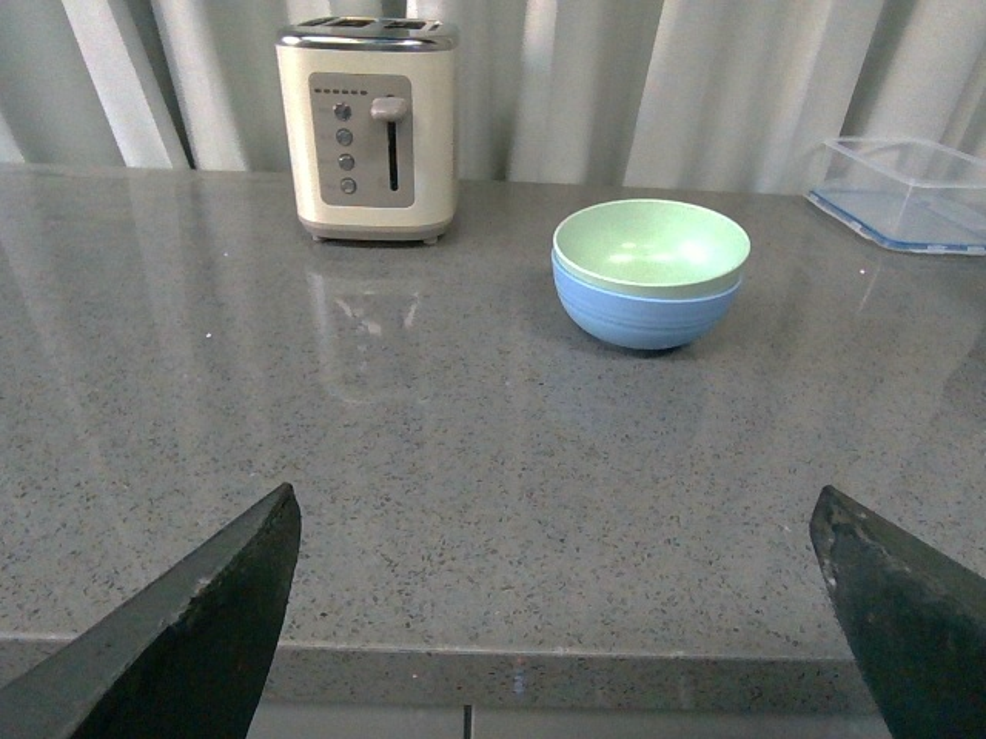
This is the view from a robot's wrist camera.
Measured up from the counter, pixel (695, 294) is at 60 mm.
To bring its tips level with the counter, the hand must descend 144 mm.
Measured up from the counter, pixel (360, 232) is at 21 mm.
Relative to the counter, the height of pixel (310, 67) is 161 mm.
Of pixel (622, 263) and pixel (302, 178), pixel (622, 263) is lower.
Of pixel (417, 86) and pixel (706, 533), pixel (706, 533) is lower.
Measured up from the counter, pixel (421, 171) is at 79 mm.
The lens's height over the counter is 216 mm.
